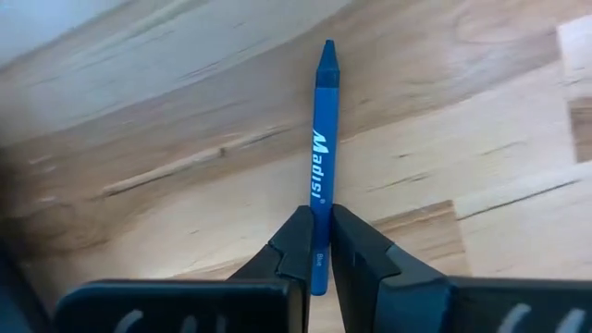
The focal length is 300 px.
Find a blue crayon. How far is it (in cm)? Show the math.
Position in the image: (326, 123)
Edge pixels: (316, 295), (329, 40)
Apparent span = sqrt((329 - 316)^2 + (295 - 40)^2) = 255 px
Physical span: about 8.8 cm
Depth = focal length * physical span / apparent span = 300 * 8.8 / 255 = 10.4 cm
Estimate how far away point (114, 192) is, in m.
0.119
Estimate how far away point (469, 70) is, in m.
0.093
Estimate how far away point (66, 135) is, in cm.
11.5
